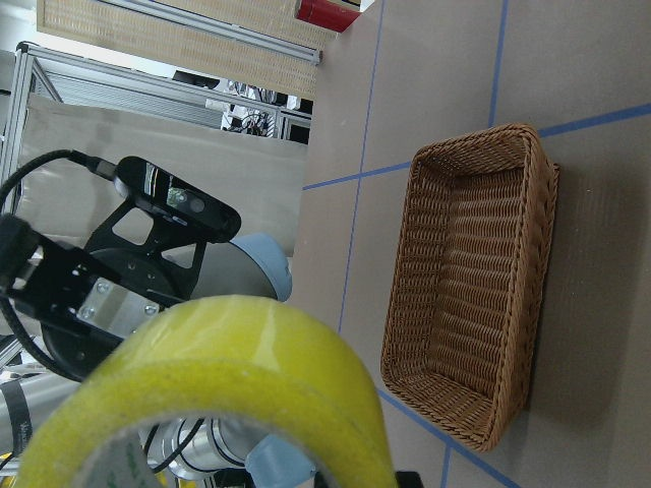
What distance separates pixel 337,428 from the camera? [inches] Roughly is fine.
Looks like 4 inches.

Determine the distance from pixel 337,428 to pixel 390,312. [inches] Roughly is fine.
Around 23 inches.

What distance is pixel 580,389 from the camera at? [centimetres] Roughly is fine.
Its depth is about 47 centimetres.

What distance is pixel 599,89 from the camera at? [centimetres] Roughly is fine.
I'd say 49 centimetres.

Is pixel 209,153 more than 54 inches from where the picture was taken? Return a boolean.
True

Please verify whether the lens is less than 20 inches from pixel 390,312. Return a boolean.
False

